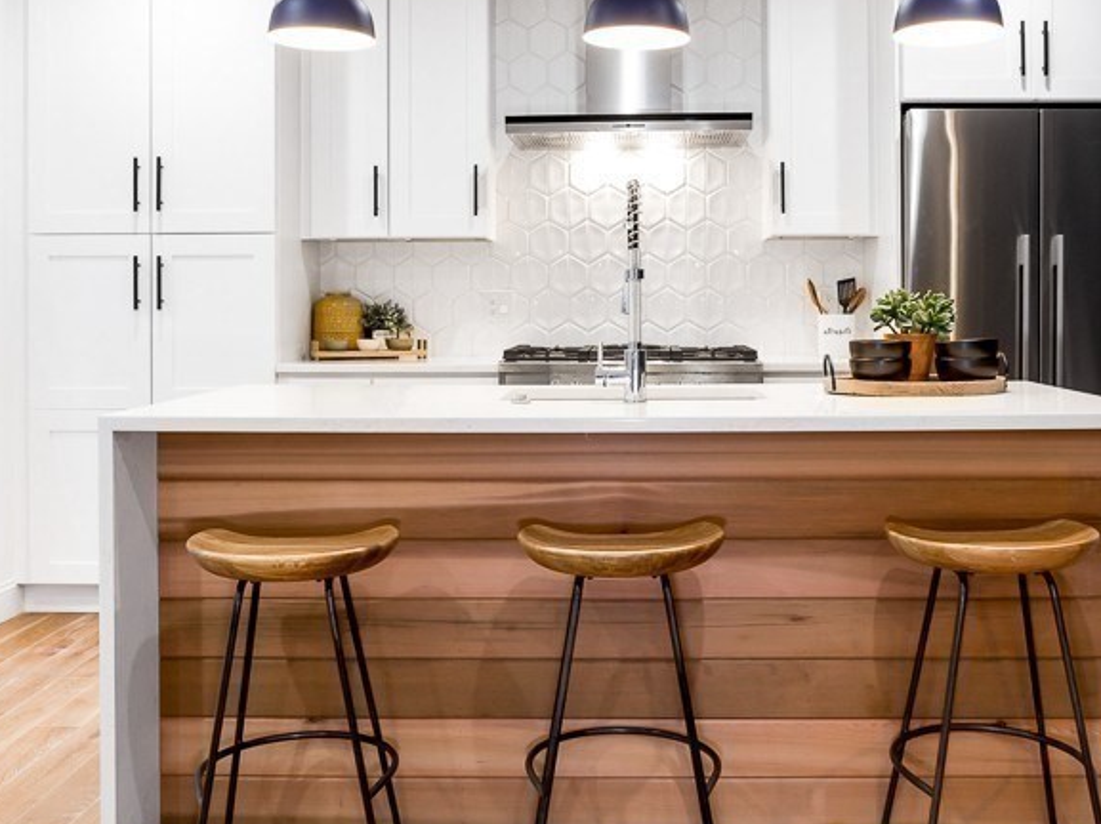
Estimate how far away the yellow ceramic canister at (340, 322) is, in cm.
484.0
